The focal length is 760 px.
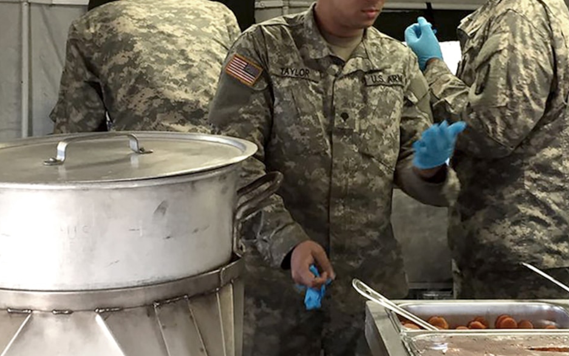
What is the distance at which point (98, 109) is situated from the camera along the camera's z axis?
2763 millimetres

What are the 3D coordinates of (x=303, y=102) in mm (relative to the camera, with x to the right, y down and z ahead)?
(49, -195, 1980)

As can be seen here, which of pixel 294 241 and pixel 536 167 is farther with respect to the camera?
pixel 536 167

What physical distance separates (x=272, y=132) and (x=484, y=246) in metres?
0.69

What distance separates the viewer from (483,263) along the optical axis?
2220mm

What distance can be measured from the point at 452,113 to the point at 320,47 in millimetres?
429

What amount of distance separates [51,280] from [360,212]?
49.1 inches

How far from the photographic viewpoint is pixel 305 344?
204 cm

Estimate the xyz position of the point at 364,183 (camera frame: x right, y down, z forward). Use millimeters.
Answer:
(207, 15, 2011)

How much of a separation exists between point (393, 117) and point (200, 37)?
951 millimetres

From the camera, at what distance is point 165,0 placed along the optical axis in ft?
9.06

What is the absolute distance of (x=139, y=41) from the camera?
8.66 feet

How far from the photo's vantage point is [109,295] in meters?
0.87

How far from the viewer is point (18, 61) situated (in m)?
4.65

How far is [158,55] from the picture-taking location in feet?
8.64

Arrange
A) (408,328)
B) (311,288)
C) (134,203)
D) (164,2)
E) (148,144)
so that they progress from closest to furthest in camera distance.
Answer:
(134,203) → (148,144) → (408,328) → (311,288) → (164,2)

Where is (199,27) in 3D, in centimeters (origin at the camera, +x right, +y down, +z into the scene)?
(-31, -54, 273)

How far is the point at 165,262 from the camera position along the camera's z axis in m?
0.90

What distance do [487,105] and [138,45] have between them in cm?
124

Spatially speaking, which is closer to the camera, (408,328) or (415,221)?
(408,328)

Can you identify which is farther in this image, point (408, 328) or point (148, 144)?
point (408, 328)

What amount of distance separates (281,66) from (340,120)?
0.21 m

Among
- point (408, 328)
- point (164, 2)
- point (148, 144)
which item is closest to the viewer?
point (148, 144)
